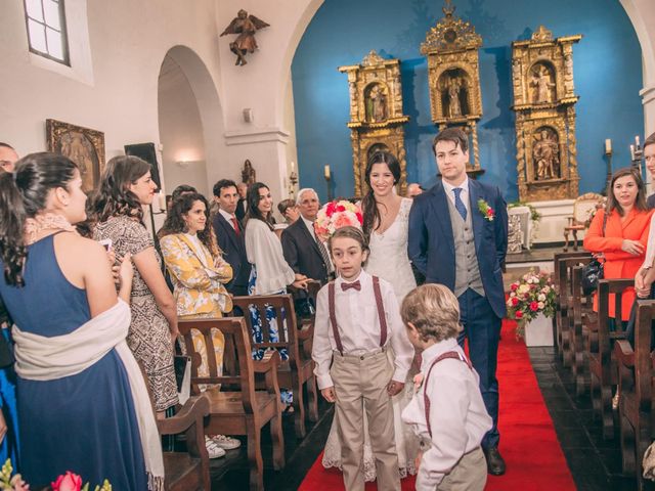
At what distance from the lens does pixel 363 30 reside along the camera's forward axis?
13.4m

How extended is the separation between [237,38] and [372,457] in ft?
26.6

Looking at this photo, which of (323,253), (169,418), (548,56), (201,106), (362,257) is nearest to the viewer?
(169,418)

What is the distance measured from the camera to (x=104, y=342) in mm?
2117

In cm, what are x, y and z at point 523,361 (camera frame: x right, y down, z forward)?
(186, 110, 562)

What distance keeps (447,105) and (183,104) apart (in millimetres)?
6166

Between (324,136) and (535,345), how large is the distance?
28.5 ft

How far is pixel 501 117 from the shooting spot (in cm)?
1306

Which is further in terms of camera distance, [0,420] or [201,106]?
[201,106]

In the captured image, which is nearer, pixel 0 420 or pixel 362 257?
pixel 0 420

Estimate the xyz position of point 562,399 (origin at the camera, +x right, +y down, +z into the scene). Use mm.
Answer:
(1809, 1187, 4566)

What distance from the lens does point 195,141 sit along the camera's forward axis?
14.2 meters

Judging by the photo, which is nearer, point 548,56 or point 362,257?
point 362,257

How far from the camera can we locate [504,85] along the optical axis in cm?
1307

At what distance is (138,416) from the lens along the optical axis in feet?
7.43

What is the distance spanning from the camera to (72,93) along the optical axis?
6059mm

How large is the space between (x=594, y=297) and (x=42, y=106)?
514 centimetres

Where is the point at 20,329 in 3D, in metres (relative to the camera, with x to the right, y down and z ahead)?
(-1.07, 0.30, 2.07)

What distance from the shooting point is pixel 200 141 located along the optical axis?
14188 millimetres

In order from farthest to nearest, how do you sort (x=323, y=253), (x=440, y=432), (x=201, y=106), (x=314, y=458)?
(x=201, y=106)
(x=323, y=253)
(x=314, y=458)
(x=440, y=432)

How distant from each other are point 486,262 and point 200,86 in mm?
7740

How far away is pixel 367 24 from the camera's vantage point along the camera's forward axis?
13.4 m

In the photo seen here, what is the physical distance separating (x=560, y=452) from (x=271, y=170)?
739 centimetres
